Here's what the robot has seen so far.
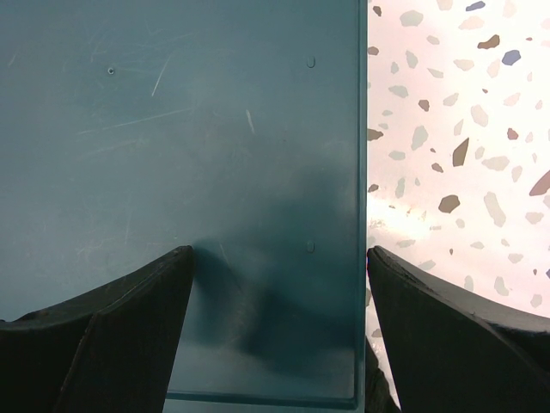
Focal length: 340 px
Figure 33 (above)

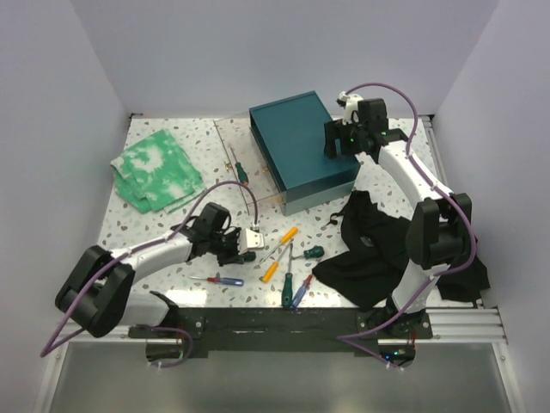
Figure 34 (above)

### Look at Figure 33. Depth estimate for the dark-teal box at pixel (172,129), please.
6.0 inches

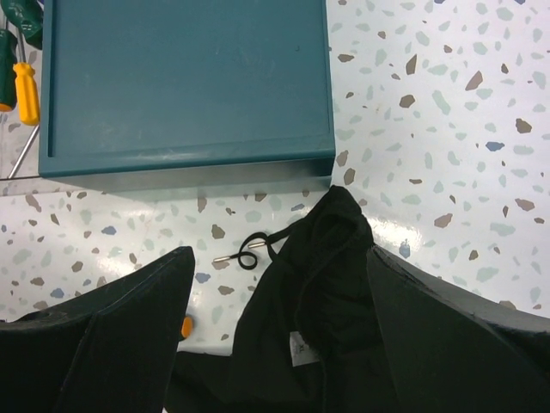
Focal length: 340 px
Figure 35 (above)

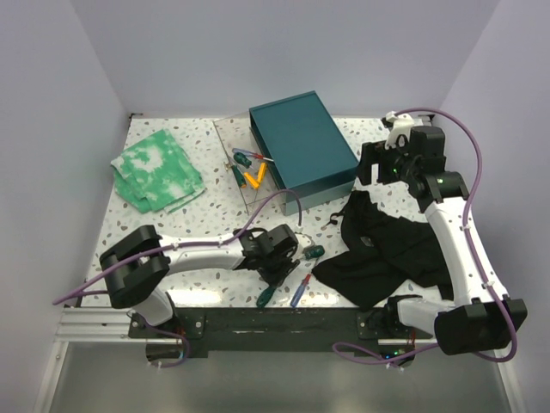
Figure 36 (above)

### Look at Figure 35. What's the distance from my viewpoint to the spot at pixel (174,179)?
11.7 inches

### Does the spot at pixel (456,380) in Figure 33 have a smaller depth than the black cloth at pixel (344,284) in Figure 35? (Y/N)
Y

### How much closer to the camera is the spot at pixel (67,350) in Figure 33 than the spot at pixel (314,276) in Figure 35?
10.3 inches

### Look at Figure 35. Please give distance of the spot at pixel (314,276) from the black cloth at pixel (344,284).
1.7 inches

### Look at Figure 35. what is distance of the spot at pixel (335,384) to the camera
13.6 inches

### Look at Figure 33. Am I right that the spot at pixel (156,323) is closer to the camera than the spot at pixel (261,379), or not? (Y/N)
Y

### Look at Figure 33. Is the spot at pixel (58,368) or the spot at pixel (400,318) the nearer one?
the spot at pixel (58,368)

